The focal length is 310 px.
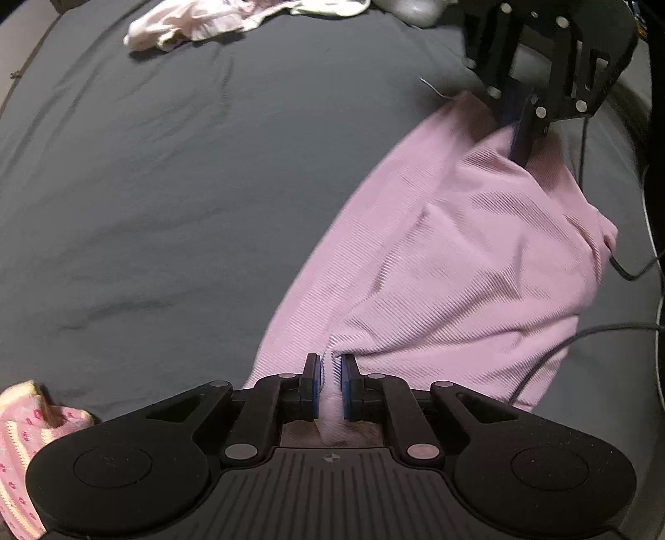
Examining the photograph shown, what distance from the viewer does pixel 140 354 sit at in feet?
0.580

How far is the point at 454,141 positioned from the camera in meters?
0.194

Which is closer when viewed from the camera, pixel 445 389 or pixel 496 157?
pixel 445 389

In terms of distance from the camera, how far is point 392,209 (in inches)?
6.91

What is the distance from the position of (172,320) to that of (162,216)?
7.3 cm

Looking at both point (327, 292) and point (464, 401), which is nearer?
point (464, 401)

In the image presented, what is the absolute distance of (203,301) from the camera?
0.602ft

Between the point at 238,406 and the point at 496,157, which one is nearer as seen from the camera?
the point at 238,406

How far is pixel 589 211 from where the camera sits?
0.532 ft

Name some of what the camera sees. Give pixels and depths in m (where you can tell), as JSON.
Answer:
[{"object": "pink patterned cloth", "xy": [25, 448]}, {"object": "pink garment", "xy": [457, 270], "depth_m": 0.151}, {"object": "grey sheet", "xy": [166, 187], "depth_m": 0.190}]

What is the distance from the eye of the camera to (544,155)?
6.79 inches

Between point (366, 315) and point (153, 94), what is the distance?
0.259 meters

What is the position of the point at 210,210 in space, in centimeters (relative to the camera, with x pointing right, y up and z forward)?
(-8.1, 5.0, 19.1)

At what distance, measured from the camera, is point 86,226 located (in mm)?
182

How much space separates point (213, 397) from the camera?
84mm

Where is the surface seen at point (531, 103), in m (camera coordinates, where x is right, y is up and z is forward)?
(0.117, 0.106, 0.127)

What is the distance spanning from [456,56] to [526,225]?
0.209 metres

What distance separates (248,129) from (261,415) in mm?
199
